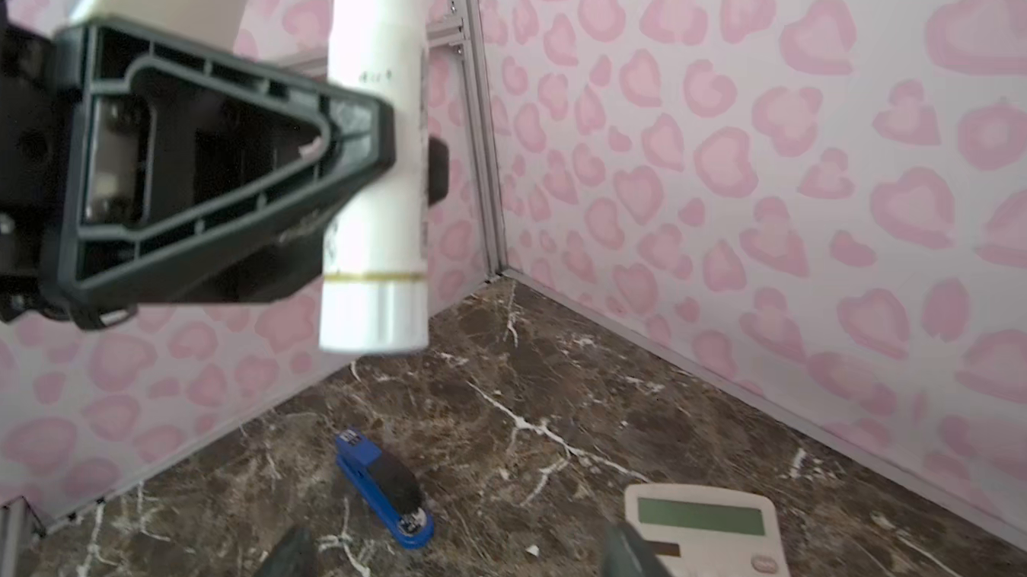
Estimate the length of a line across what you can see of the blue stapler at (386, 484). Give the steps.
Real span ≈ 14.3 cm
Edge pixels: (344, 430), (429, 538)
Apparent span = √((429 − 344)² + (538 − 430)²) = 137 px
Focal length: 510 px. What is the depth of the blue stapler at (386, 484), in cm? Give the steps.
Depth = focal length × real span ÷ apparent span = 510 × 14.3 ÷ 137 = 53.2 cm
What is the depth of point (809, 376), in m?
0.54
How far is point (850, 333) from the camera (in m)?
0.50
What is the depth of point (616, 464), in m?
0.53
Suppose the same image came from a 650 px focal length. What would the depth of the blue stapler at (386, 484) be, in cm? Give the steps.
Depth = focal length × real span ÷ apparent span = 650 × 14.3 ÷ 137 = 67.8 cm
